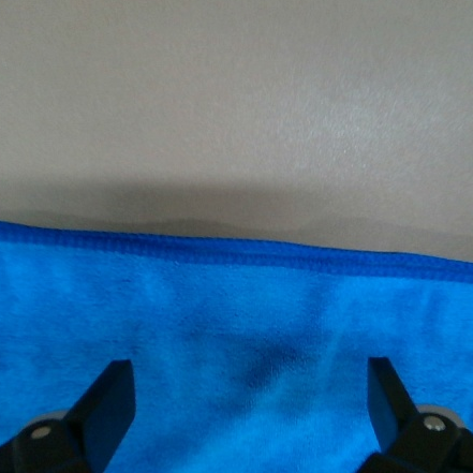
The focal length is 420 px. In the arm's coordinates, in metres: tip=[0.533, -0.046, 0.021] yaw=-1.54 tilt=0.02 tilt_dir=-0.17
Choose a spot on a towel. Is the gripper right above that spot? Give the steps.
Towel: at (253, 324)
Spot straight below the gripper: (253, 350)
Offset right in the picture: about 0.000 m
Offset up in the picture: about 0.012 m
Picture right, in the arm's axes = (cos(yaw), sin(yaw)) = (cos(-1.54), sin(-1.54)) = (0.031, -1.000)
Picture up, in the arm's axes = (-sin(yaw), cos(yaw)) = (1.000, 0.031)
Move = offset right * picture right + offset up * picture up = 0.000 * (0.031, -1.000) + 0.012 * (1.000, 0.031) = (0.012, 0.000) m
New position = tip + move = (0.533, -0.046) + (0.012, 0.000) = (0.545, -0.046) m
Length of the move = sqrt(0.012^2 + 0.000^2) = 0.012 m
Lined up (within 0.02 m)? 0.012 < 0.02, so yes
